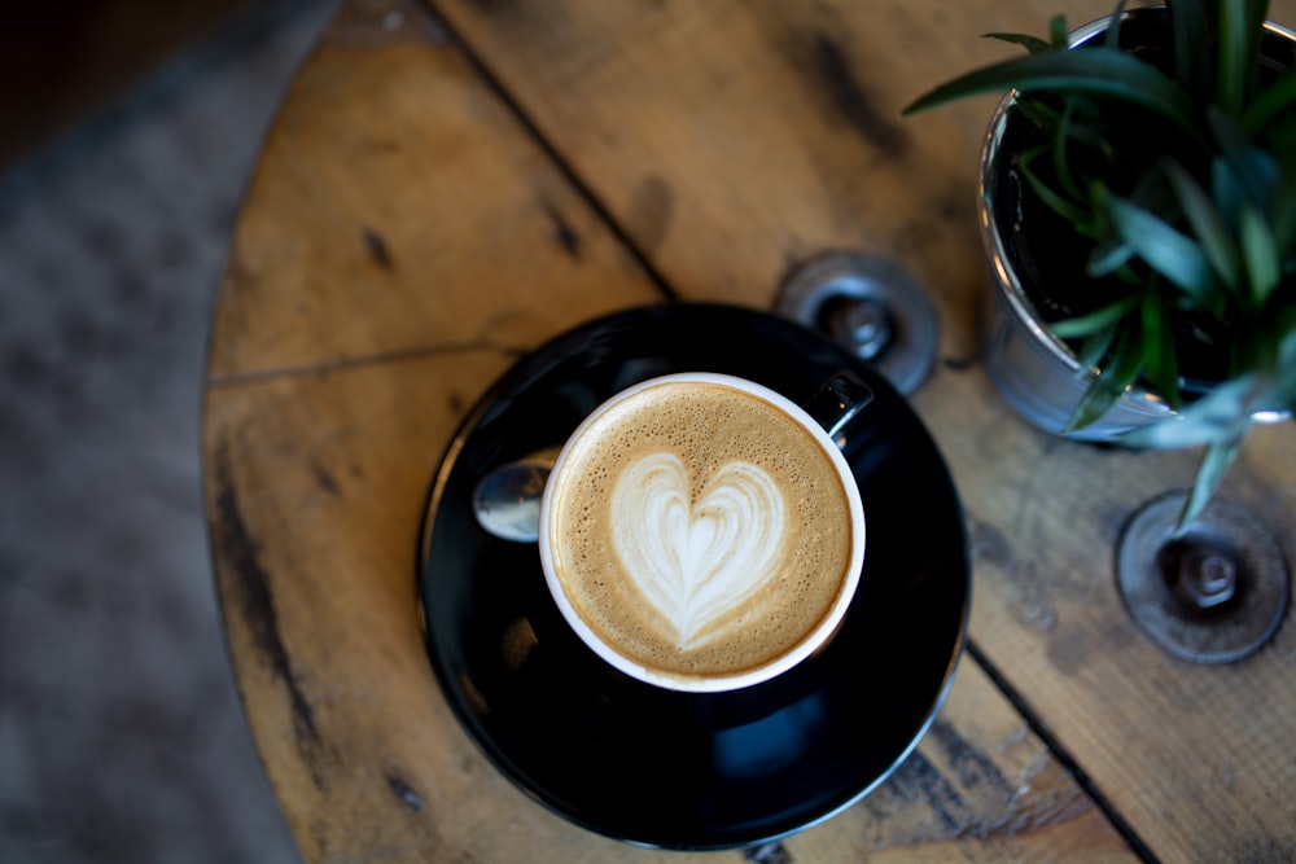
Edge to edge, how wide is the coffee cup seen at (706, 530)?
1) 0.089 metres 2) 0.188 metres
1
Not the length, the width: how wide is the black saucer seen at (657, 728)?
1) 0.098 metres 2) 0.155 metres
2
